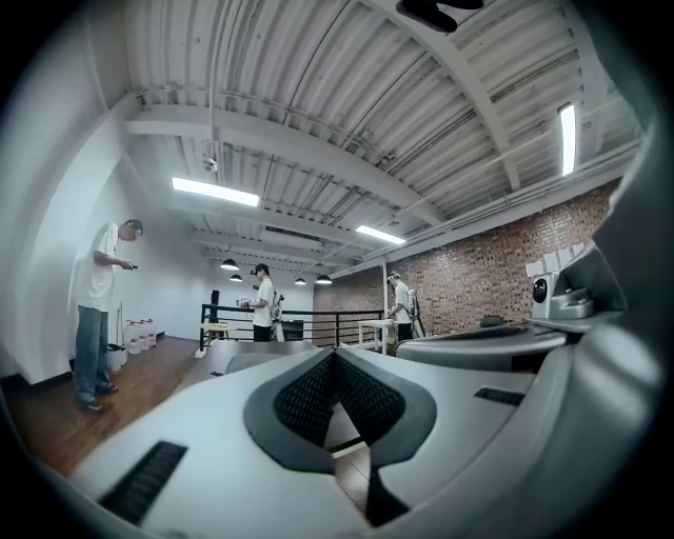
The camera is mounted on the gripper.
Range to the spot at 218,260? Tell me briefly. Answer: 555 centimeters or so.
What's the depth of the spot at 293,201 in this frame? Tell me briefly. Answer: That's 295 centimeters.
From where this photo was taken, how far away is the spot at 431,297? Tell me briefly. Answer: Estimated at 342 centimeters.
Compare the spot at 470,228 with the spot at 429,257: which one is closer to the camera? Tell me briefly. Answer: The spot at 470,228 is closest.
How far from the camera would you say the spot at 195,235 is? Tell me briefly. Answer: It's roughly 375 centimeters from the lens.
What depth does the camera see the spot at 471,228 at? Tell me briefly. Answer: Somewhere near 274 centimeters.
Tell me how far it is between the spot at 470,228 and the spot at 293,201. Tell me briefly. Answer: Around 378 centimeters.
